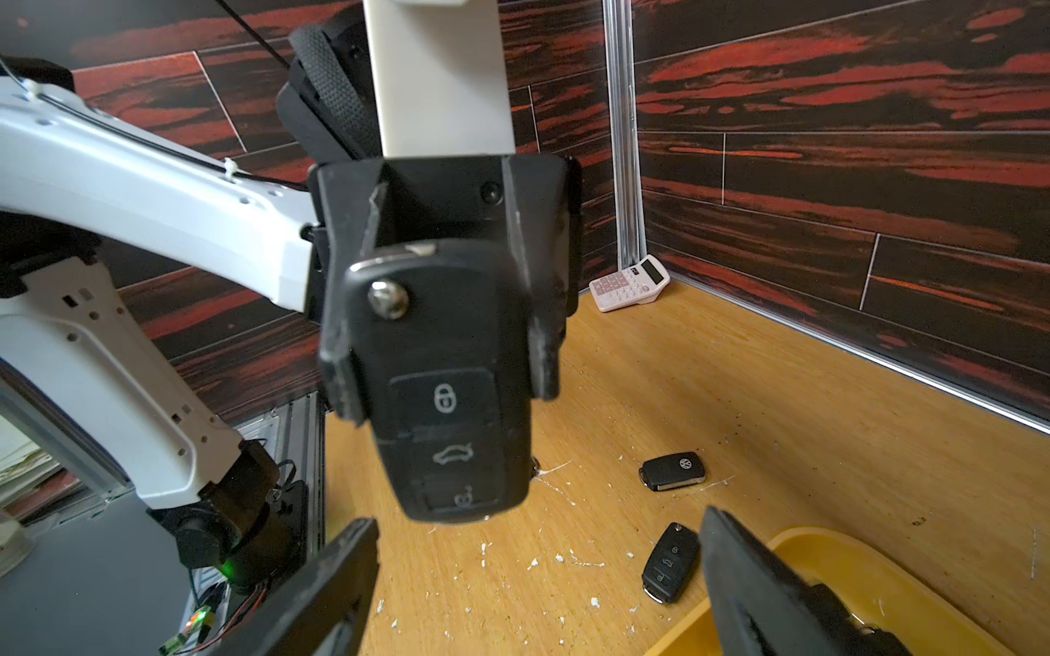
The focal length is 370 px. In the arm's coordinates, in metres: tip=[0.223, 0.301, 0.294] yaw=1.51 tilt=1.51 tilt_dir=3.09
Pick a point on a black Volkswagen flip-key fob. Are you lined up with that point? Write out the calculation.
Black Volkswagen flip-key fob: at (449, 432)
Going straight down, the gripper lands at: (533, 534)
Error right in the picture: about -0.011 m
Error up in the picture: about -0.002 m
Picture right, in the arm's axes = (cos(yaw), sin(yaw)) = (cos(1.51), sin(1.51)) = (0.061, 0.998)
Picture up, in the arm's axes = (-sin(yaw), cos(yaw)) = (-0.998, 0.061)
Move = error right * picture right + error up * picture up = -0.011 * (0.061, 0.998) + (-0.002) * (-0.998, 0.061) = (0.001, -0.011) m
Target = tip + move = (0.223, 0.301) + (0.001, -0.011) = (0.224, 0.290) m
Length of the move = sqrt(0.001^2 + (-0.011)^2) = 0.011 m
Lined up (within 0.02 m)? 0.011 < 0.02, so yes
